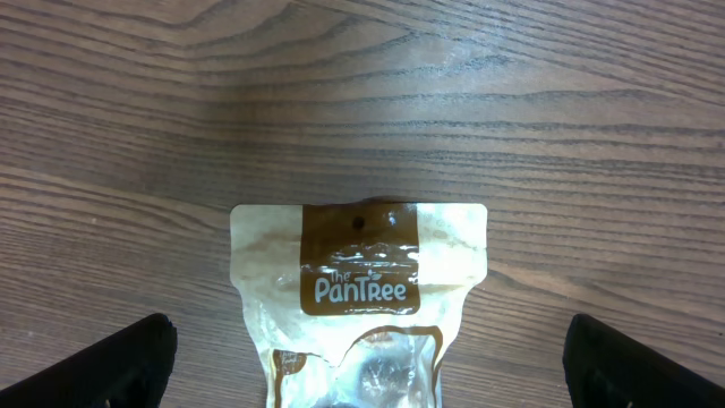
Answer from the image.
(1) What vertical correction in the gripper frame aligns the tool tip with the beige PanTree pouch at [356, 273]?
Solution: down by 5.8cm
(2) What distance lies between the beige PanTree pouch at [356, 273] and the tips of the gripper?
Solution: 12.0cm
